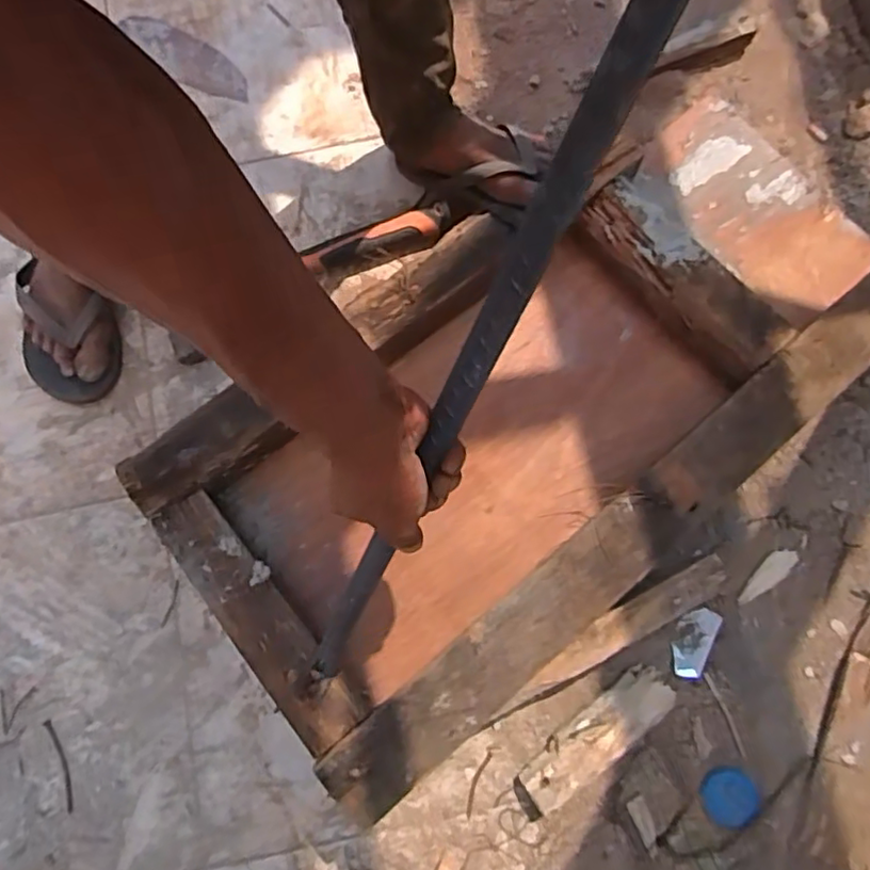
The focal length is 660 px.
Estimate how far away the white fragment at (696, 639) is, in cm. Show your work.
Endpoints: (706, 608), (679, 678)
Physical size ≈ 8.1 cm
Size in the image = sqrt((706 - 679)^2 + (678 - 608)^2) = 75 px
Distance = focal length * physical size / size in the image = 660 * 8.1 / 75 = 71.3 cm
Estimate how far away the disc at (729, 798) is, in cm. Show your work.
Endpoints: (730, 765), (730, 829)
Physical size ≈ 6.5 cm
Size in the image = 829 - 765 = 64 px
Distance = focal length * physical size / size in the image = 660 * 6.5 / 64 = 67.0 cm
